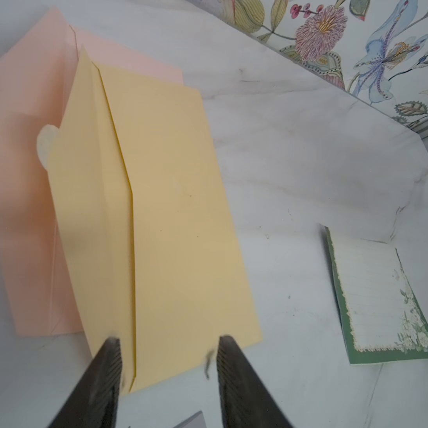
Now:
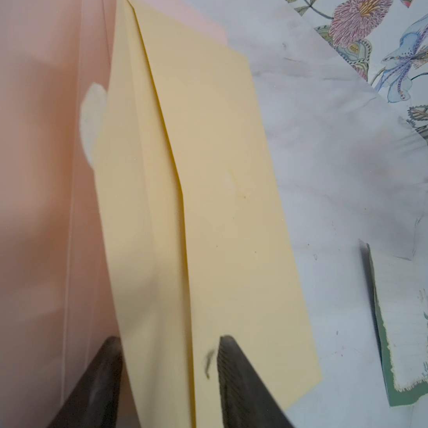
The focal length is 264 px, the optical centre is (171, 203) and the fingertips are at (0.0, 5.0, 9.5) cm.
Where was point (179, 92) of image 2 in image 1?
[137, 120]
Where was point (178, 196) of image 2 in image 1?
[129, 199]
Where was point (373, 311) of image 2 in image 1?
[332, 283]
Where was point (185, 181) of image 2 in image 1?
[135, 188]
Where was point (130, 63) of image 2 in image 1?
[94, 109]
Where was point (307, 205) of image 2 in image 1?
[260, 196]
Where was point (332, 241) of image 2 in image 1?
[287, 225]
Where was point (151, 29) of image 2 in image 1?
[112, 83]
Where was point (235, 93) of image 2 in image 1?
[187, 115]
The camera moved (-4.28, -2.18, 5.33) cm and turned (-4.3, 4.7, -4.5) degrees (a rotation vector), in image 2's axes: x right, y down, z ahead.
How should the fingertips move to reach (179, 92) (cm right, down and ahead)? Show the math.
Match in image 1: (137, 120)
Lens distortion: small
With the camera's turn undone = (137, 120) rotated by (4.3, -4.7, 4.5) degrees = (121, 93)
Shift in x = 121 − 179 = -58 px
Pixels from centre = 121 − 171 = -50 px
Depth = (focal length × move right − pixels from centre × move ahead) ÷ shift = (264 × (-4.28) − (-50) × 5.33) ÷ (-58) = (-1129.92 − (-266.5)) ÷ (-58) = -863.42 ÷ (-58) = 14.9 cm
Right of the camera ≈ 0.5 cm
Down from the camera ≈ -5.9 cm
From the fingertips = (right, down, depth) − fingertips = (0.5, -5.9, 14.9) − (0.0, 5.0, 9.5) = (0.5, -10.9, 5.4) cm
Between the fingers? no
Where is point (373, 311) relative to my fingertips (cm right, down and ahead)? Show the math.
Match in image 1: (332, 283)
Lens distortion: small
With the camera's turn undone = (332, 283) rotated by (4.3, -4.7, 4.5) degrees = (295, 270)
Shift in x = 295 − 373 = -78 px
Pixels from centre = 295 − 171 = 124 px
Depth = (focal length × move right − pixels from centre × move ahead) ÷ shift = (264 × (-4.28) − 124 × 5.33) ÷ (-78) = (-1129.92 − 660.92) ÷ (-78) = -1790.84 ÷ (-78) = 23.0 cm
Right of the camera ≈ 17.7 cm
Down from the camera ≈ 8.8 cm
From the fingertips = (right, down, depth) − fingertips = (17.7, 8.8, 23.0) − (0.0, 5.0, 9.5) = (17.7, 3.8, 13.5) cm
Between the fingers? no
